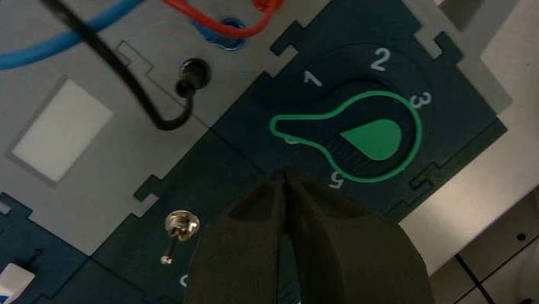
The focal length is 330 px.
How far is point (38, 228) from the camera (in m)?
0.168
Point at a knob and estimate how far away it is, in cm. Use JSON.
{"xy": [366, 139], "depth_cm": 13.8}
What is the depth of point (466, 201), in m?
0.279
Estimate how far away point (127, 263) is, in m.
0.178
